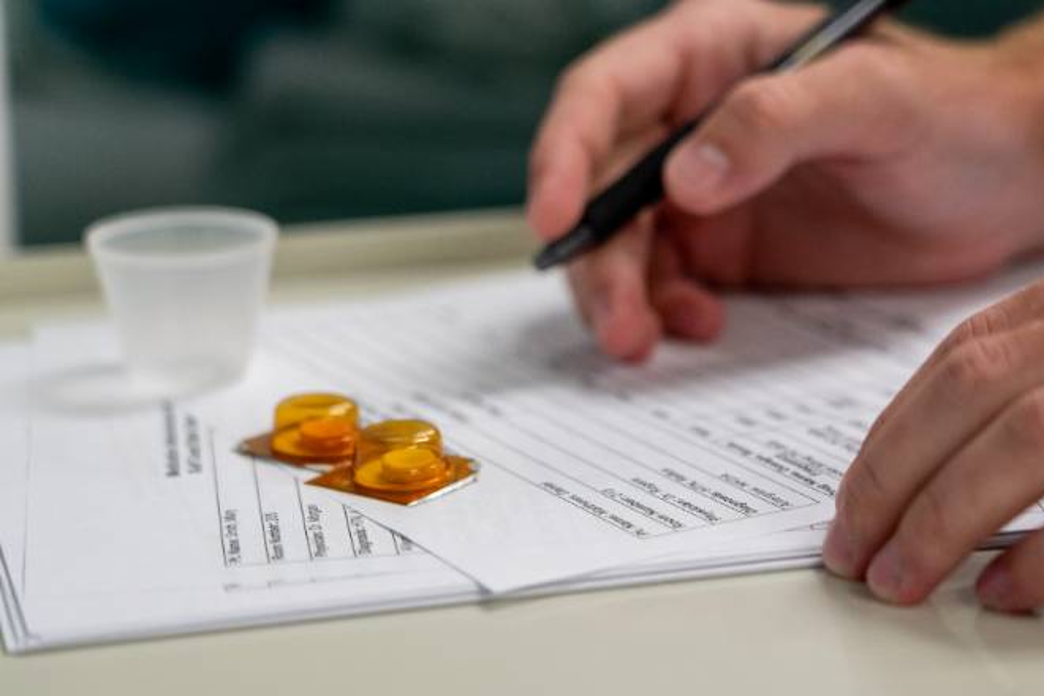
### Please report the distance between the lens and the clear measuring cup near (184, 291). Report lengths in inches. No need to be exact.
15 in.

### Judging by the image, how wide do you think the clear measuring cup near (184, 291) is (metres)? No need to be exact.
0.03 m.

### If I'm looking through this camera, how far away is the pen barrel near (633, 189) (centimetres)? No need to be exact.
42 cm.

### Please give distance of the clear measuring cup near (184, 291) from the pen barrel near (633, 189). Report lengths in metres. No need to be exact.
0.09 m.

